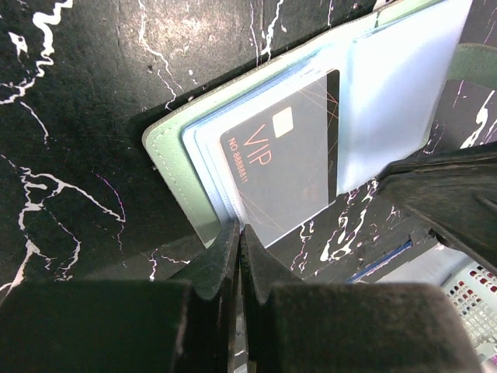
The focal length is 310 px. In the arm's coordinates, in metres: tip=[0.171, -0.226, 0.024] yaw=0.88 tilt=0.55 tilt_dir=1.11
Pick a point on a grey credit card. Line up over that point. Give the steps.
Grey credit card: pixel (280, 151)
Going straight down, the gripper lands at: (230, 215)
Gap right in the picture ≈ 0.020 m
Gap up in the picture ≈ 0.039 m
Picture right, in the arm's axes = (cos(yaw), sin(yaw)) = (cos(0.88), sin(0.88)) = (0.637, 0.771)
Picture up, in the arm's axes = (-sin(yaw), cos(yaw)) = (-0.771, 0.637)
Move = gap right * picture right + gap up * picture up = 0.020 * (0.637, 0.771) + 0.039 * (-0.771, 0.637) = (-0.017, 0.040) m
Goal = tip + move = (0.171, -0.226) + (-0.017, 0.040) = (0.154, -0.186) m
Length of the move = sqrt((-0.017)^2 + 0.040^2) = 0.043 m
Lined up before the move (within 0.02 m)? 0.043 >= 0.02, so no
